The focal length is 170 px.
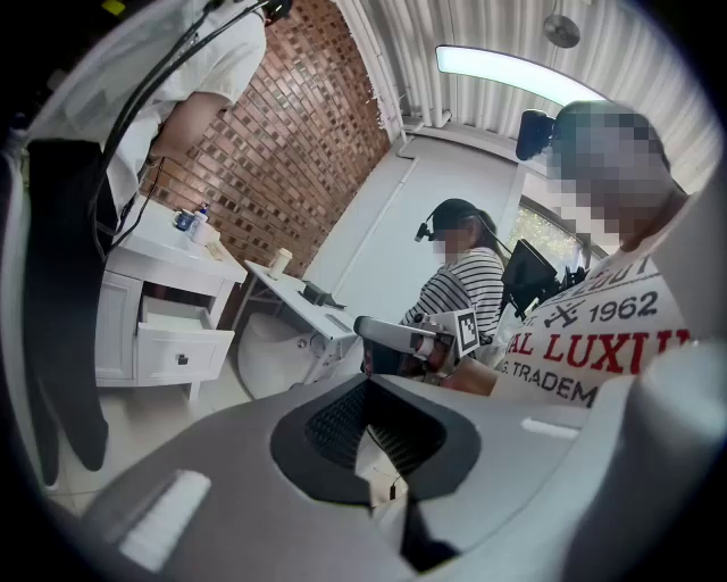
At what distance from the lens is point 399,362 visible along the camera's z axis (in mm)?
235

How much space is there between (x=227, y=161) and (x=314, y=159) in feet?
2.12

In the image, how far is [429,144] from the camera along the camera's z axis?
158.0 cm

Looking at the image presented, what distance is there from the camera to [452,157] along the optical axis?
145.7cm

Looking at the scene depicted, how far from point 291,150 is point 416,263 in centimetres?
125.8

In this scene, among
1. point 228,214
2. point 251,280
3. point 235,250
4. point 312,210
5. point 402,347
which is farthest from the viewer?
point 312,210

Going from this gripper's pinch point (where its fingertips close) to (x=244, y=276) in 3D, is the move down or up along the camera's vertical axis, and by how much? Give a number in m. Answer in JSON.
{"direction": "up", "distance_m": 0.104}

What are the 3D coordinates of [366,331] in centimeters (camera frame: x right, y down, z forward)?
(0.2, 5.4, 21.2)

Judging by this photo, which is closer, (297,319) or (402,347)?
(402,347)

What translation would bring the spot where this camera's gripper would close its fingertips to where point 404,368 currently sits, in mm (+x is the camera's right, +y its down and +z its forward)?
(52, 67, 130)

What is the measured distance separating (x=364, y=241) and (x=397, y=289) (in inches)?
21.03

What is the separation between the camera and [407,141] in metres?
1.65

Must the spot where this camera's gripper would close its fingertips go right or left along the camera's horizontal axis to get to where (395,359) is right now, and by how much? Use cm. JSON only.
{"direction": "right", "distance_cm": 3.7}

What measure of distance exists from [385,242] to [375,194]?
58.4cm

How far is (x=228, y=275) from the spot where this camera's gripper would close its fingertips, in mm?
723

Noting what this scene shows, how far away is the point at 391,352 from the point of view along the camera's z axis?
0.772ft

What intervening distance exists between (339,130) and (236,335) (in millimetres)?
1928

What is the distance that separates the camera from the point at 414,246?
138.7cm

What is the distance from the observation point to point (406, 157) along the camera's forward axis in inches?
63.77

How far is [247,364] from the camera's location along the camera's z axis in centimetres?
96.5

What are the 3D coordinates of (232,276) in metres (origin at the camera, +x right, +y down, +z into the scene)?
(-0.532, -0.048, 0.586)

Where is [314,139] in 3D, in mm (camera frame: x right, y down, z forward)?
(-379, -1116, 1008)

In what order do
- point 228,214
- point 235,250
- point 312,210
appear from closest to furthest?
1. point 228,214
2. point 235,250
3. point 312,210

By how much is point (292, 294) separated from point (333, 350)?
0.41 metres

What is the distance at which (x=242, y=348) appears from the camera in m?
1.03

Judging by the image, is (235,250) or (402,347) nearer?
(402,347)
